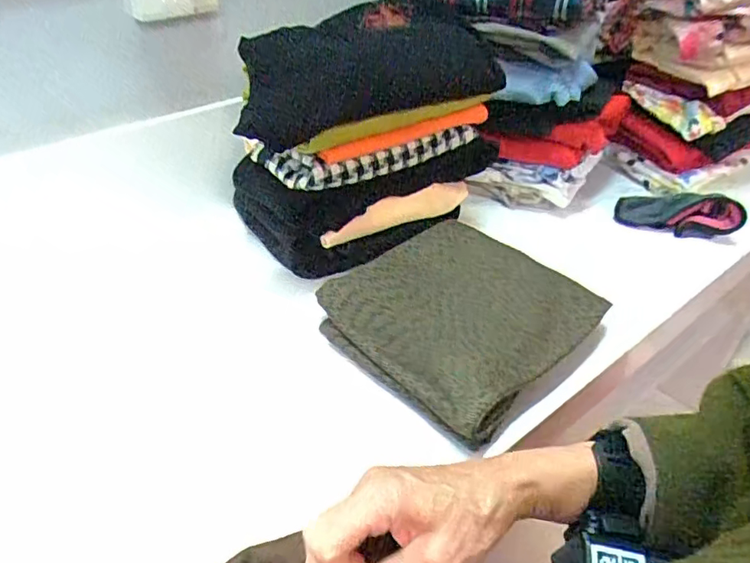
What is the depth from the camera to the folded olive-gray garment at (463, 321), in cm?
52.6
